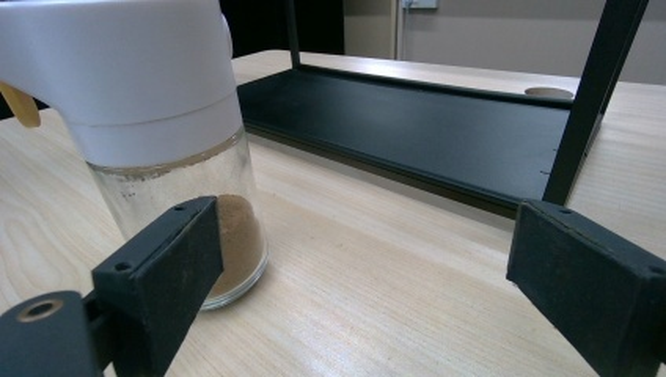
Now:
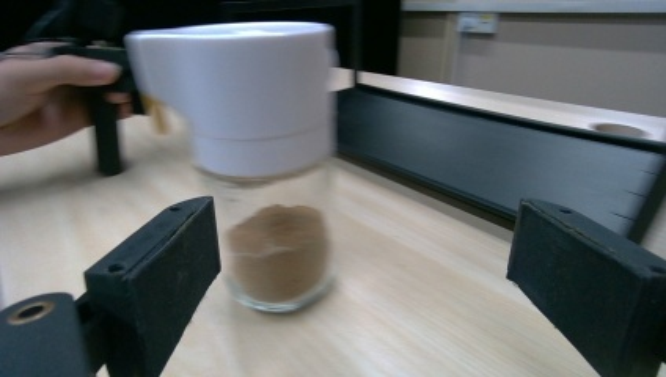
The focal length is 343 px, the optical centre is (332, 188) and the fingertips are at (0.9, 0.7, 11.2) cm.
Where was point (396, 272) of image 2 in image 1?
[338, 253]
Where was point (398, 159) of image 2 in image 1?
[338, 138]
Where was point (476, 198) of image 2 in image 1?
[420, 171]
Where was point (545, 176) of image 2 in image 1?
[483, 143]
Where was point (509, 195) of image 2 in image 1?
[451, 165]
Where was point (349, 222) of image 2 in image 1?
[285, 205]
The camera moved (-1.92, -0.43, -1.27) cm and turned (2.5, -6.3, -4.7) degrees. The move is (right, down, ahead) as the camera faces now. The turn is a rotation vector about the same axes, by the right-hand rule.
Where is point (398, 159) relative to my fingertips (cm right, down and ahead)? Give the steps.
In image 1: (338, 138)
Lens distortion: small
Without the rotation = (338, 138) rotated by (-2.5, 6.3, 4.7) degrees = (379, 155)
Shift in x = 379 - 398 = -19 px
Pixels from centre = 379 - 332 = 47 px
Depth = (focal length * move right - pixels from centre * move ahead) / shift = (343 * (-1.92) - 47 * (-1.27)) / (-19) = (-658.56 - (-59.69)) / (-19) = -598.87 / (-19) = 31.5 cm
Right of the camera = (x - centre x) * depth / focal length = (398 - 332) * 31.5 / 343 = 6.1 cm
Down from the camera = (y - centre y) * depth / focal length = (159 - 188) * 31.5 / 343 = -2.7 cm
Offset = (right, down, depth) - fingertips = (6.1, -2.7, 31.5) - (0.9, 0.7, 11.2) = (5.2, -3.4, 20.3) cm
If I closed now, would that point be between the fingertips? no
